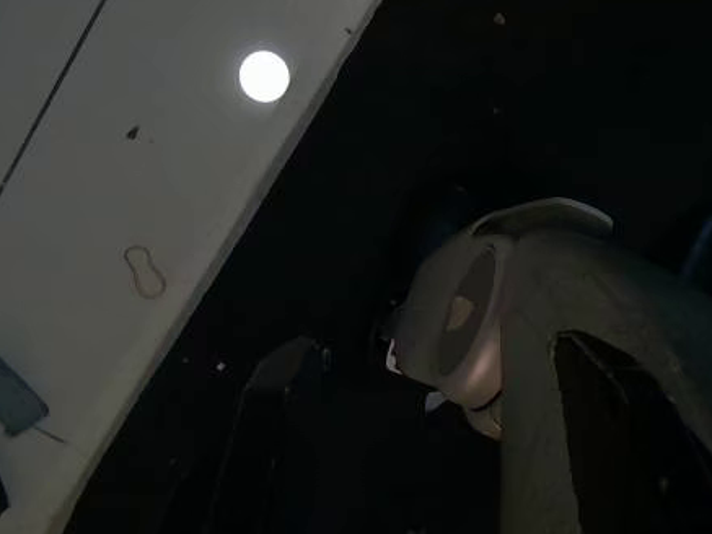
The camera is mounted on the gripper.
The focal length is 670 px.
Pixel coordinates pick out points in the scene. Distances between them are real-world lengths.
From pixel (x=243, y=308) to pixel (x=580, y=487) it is 562 millimeters.
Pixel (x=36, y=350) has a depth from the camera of 644 millimeters.
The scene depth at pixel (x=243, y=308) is 645 millimeters.
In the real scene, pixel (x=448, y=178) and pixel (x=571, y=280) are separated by 411 millimeters, point to point.
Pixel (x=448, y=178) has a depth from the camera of 599 millimeters.
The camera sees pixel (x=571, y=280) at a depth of 197 millimeters.
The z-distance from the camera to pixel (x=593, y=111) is 597 millimeters.
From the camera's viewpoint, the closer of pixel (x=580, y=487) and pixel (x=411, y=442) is pixel (x=580, y=487).
